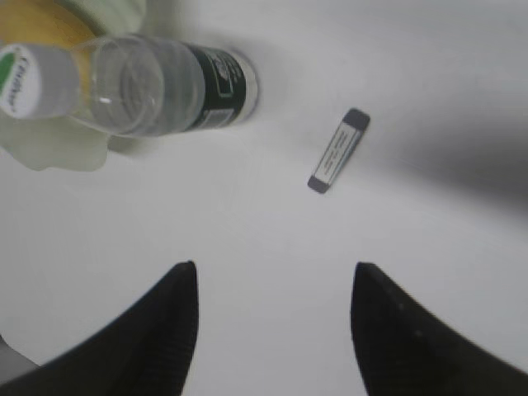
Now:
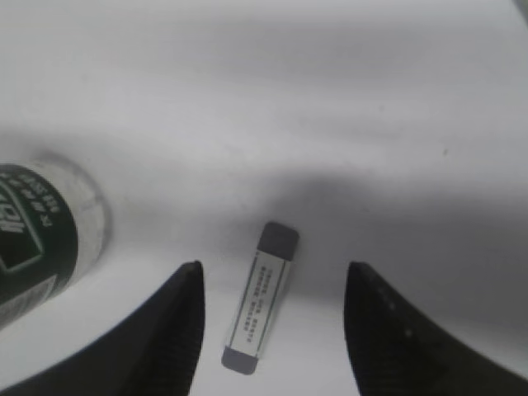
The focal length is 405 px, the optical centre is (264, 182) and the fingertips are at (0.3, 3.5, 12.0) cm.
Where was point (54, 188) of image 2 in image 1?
[239, 65]
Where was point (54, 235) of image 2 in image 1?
[237, 87]
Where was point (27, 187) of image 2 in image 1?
[229, 61]
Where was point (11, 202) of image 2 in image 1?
[223, 64]
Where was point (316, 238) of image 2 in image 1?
[379, 122]
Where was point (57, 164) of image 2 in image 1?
[239, 55]
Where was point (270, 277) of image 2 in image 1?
[345, 138]
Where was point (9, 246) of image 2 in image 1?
[222, 83]
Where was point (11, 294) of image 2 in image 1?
[217, 107]
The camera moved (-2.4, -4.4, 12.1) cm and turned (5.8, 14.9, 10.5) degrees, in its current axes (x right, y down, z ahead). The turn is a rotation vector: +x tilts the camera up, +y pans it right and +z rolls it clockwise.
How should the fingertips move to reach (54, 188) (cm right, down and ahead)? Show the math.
Match in image 1: (239, 65)
Lens distortion: small
Corrected for the turn = (239, 65) rotated by (-5.8, -14.9, -10.5) degrees = (113, 119)
Parallax in y = 119 − 188 = -69 px
Pixels from centre = 119 − 182 = -63 px
Depth = (focal length × move down − pixels from centre × move ahead) ÷ parallax = (405 × (-4.4) − (-63) × 12.1) ÷ (-69) = (-1782 − (-762.3)) ÷ (-69) = -1019.7 ÷ (-69) = 14.8 cm
Right of the camera = (x − centre x) × depth ÷ focal length = (54 − 264) × 14.8 ÷ 405 = -7.7 cm
Down from the camera = (y − centre y) × depth ÷ focal length = (188 − 182) × 14.8 ÷ 405 = 0.2 cm
From the fingertips = (right, down, depth) − fingertips = (-7.7, 0.2, 14.8) − (0.3, 3.5, 12.0) = (-8.0, -3.3, 2.8) cm
Between the fingers? no
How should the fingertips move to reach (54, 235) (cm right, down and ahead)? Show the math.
Match in image 1: (237, 87)
Lens distortion: small
Corrected for the turn = (237, 87) rotated by (-5.8, -14.9, -10.5) degrees = (115, 142)
Parallax in y = 142 − 235 = -93 px
Pixels from centre = 142 − 182 = -40 px
Depth = (focal length × move down − pixels from centre × move ahead) ÷ parallax = (405 × (-4.4) − (-40) × 12.1) ÷ (-93) = (-1782 − (-484)) ÷ (-93) = -1298 ÷ (-93) = 14.0 cm
Right of the camera = (x − centre x) × depth ÷ focal length = (54 − 264) × 14.0 ÷ 405 = -7.3 cm
Down from the camera = (y − centre y) × depth ÷ focal length = (235 − 182) × 14.0 ÷ 405 = 1.8 cm
From the fingertips = (right, down, depth) − fingertips = (-7.3, 1.8, 14.0) − (0.3, 3.5, 12.0) = (-7.6, -1.7, 2.0) cm
Between the fingers? no
